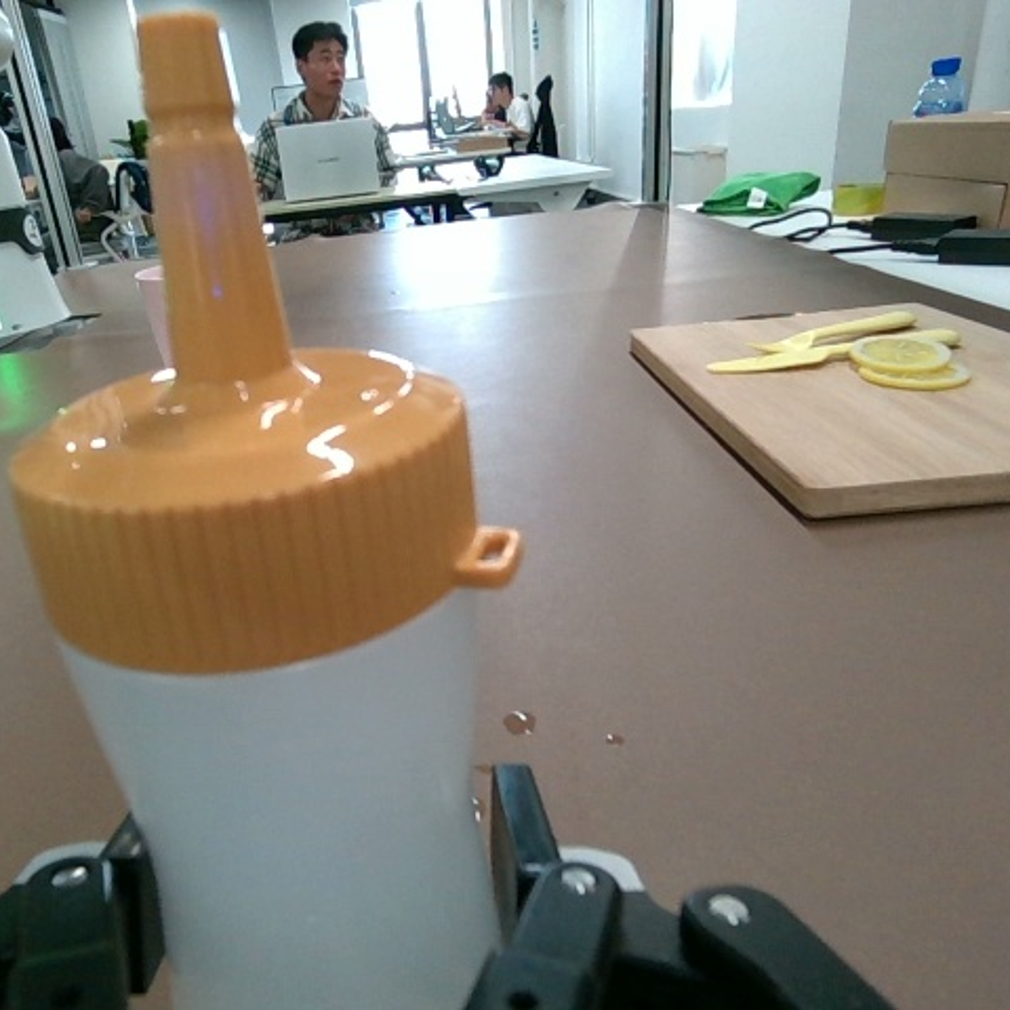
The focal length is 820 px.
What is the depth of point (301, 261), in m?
1.369
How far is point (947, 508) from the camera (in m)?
0.382
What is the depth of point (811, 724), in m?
0.262
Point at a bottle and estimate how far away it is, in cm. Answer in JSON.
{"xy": [261, 556], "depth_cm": 7.6}
